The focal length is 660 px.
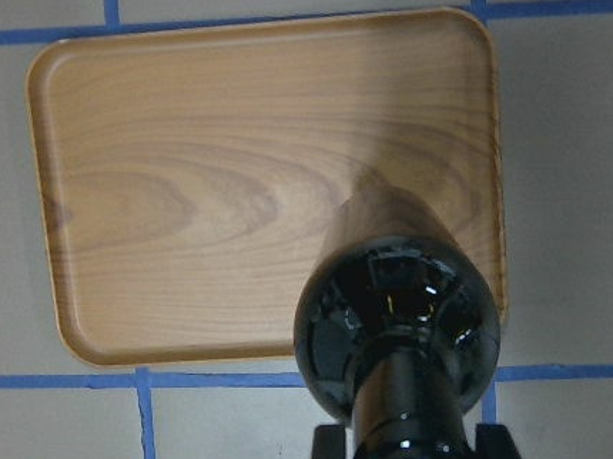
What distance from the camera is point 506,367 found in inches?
17.56

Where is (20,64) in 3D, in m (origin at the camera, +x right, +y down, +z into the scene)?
(-0.193, -0.112, 0.463)

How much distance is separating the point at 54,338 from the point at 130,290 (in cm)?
6.9

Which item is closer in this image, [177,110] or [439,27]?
[439,27]

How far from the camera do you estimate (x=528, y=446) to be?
1.483 feet

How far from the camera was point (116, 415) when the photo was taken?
490 mm

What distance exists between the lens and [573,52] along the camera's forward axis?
0.412m

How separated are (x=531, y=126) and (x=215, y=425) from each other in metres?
0.303

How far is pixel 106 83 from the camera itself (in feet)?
1.491

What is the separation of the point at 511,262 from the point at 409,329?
0.262 meters

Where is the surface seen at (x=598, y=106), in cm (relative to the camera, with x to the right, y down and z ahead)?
(18.9, -8.0, 41.4)

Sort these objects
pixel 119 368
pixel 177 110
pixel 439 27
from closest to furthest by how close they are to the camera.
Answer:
pixel 439 27
pixel 177 110
pixel 119 368

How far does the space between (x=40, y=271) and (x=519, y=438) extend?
1.170ft

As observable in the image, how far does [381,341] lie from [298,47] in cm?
28.5

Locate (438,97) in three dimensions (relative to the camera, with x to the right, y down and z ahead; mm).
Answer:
(86, -86, 425)

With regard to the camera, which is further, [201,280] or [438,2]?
[201,280]

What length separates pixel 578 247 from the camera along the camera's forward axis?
1.405 ft

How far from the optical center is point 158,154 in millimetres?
457

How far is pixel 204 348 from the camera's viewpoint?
47.2cm

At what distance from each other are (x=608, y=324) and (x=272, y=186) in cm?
24.6

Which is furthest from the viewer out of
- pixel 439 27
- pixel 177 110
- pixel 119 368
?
pixel 119 368

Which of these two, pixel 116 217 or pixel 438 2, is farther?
pixel 116 217

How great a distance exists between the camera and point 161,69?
1.470ft
